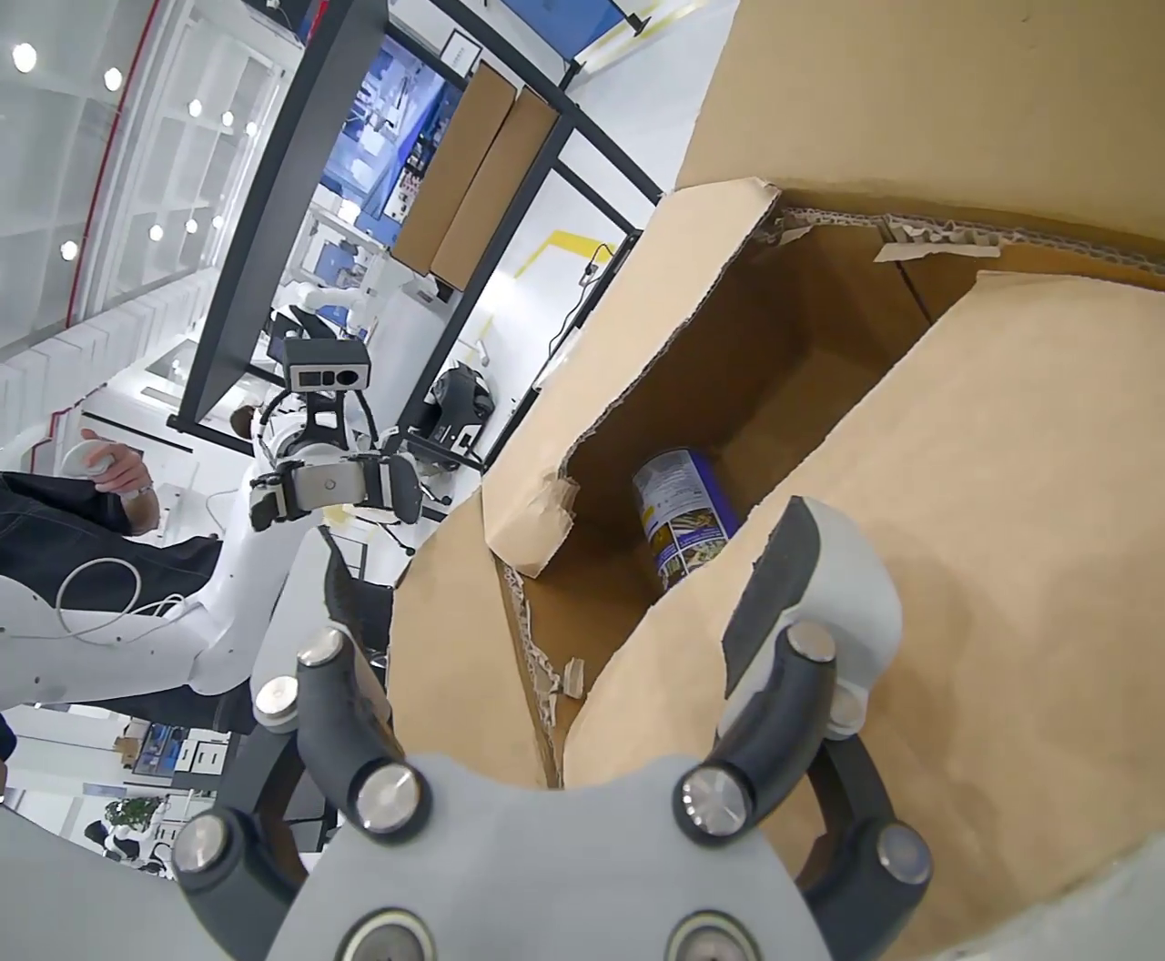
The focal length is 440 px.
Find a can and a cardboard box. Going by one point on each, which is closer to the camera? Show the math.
Can: at (685, 515), depth ≈ 29.2 cm
Cardboard box: at (483, 108), depth ≈ 60.5 cm
Comparison: 29.2 < 60.5
Closer: can
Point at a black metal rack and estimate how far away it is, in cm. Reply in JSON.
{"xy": [349, 31], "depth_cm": 53.0}
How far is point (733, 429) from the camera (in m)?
0.352
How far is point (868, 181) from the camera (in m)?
0.149
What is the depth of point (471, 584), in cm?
27.4
